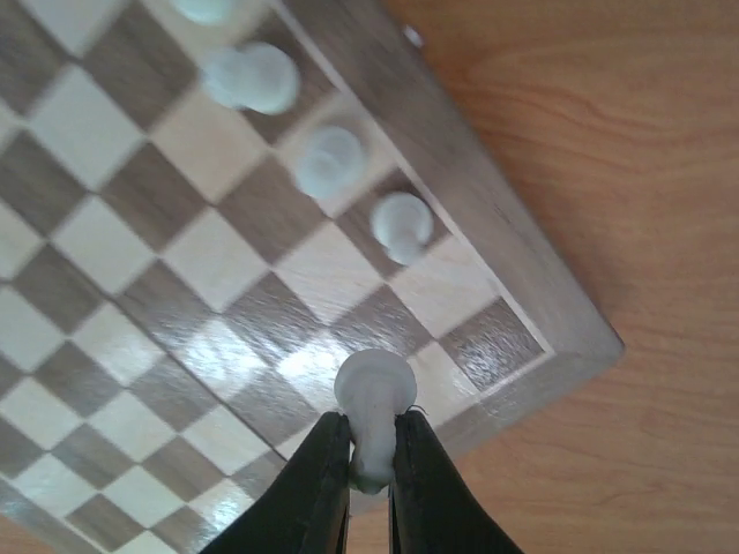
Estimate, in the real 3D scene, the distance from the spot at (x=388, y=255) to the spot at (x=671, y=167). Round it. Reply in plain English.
Around 0.11 m.
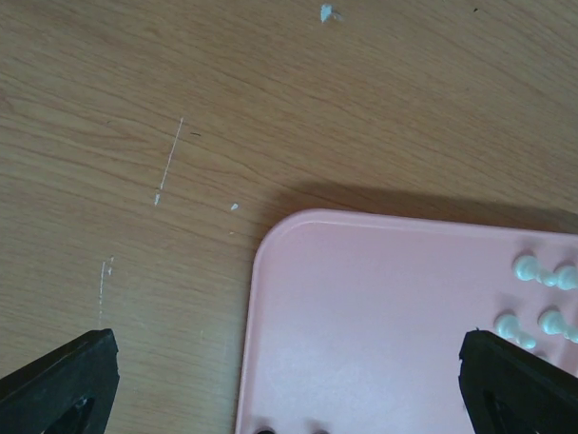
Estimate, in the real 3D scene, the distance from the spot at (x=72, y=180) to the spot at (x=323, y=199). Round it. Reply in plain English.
Around 0.13 m.
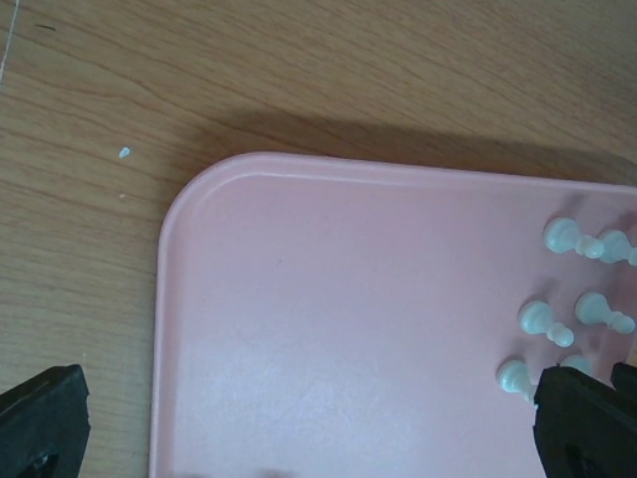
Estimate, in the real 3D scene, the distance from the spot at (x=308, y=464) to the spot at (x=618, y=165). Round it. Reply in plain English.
Around 0.19 m.
